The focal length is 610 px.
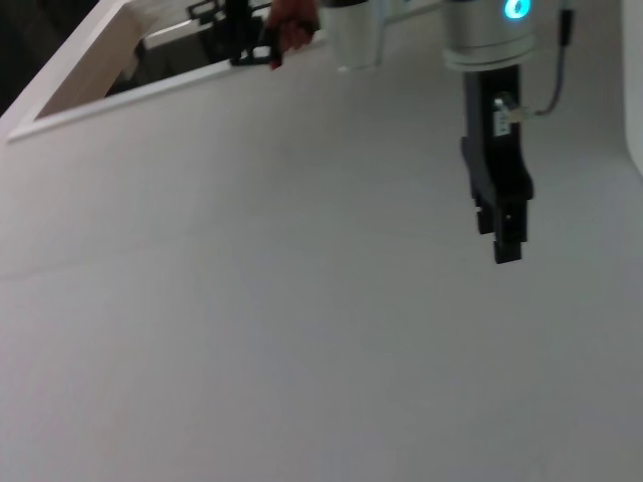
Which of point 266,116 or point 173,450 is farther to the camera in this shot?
point 266,116

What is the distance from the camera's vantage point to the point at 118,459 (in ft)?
1.690

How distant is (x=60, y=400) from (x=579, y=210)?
512 mm

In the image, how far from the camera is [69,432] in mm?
555

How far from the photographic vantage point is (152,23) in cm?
133.2

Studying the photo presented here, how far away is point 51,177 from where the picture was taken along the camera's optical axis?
3.012ft

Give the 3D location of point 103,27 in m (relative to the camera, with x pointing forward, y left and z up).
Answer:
(1.254, 0.428, 0.439)

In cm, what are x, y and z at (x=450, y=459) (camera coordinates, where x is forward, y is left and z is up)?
(42.5, -9.4, -14.9)

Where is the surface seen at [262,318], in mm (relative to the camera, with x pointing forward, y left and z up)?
(579, 49, -71)

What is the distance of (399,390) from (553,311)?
0.136 metres

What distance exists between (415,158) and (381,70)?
8.42 inches

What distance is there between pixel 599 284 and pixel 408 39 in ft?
1.657

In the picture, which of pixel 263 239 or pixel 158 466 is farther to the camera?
pixel 263 239

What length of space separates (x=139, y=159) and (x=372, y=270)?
44.4 cm

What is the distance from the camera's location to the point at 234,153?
799 millimetres

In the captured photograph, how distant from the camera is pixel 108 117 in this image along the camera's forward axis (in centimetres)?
99.8

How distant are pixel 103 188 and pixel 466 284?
0.536 m

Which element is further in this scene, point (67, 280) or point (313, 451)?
point (67, 280)

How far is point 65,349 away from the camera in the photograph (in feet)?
2.098

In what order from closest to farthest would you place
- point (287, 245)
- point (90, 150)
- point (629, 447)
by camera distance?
point (629, 447) → point (287, 245) → point (90, 150)

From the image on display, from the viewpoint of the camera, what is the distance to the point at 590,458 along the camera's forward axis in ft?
1.306

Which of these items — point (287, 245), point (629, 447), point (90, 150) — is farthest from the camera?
point (90, 150)

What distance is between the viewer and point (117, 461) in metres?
0.514
